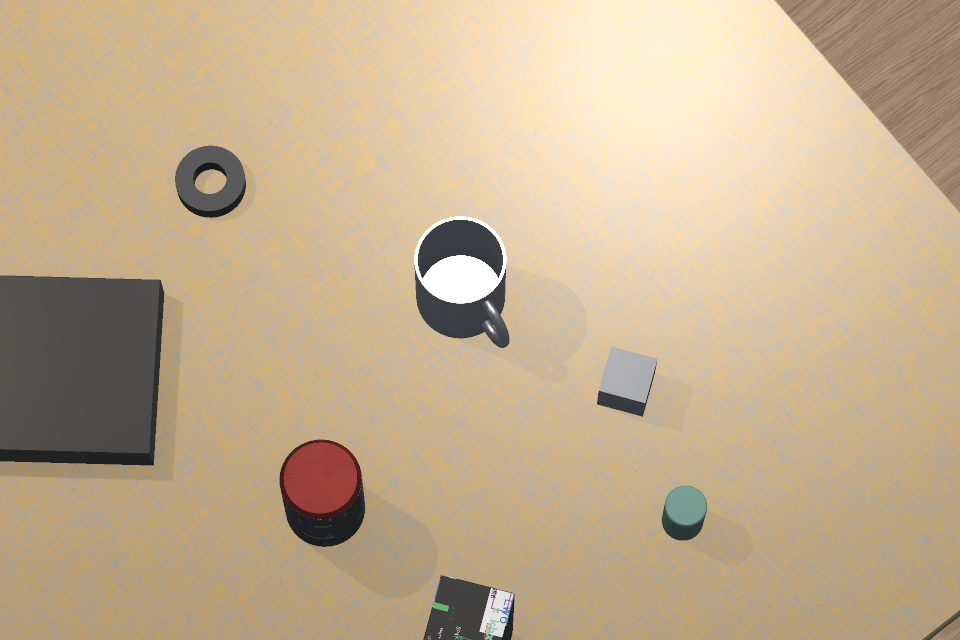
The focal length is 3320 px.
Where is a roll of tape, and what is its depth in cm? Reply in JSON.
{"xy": [217, 199], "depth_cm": 315.6}
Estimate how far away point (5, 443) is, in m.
3.059
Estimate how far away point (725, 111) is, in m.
3.206
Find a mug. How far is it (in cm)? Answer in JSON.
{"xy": [462, 279], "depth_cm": 314.8}
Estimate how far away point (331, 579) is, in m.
3.061
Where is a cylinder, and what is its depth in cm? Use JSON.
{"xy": [684, 513], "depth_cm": 302.5}
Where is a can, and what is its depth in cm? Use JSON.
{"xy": [322, 492], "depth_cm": 297.3}
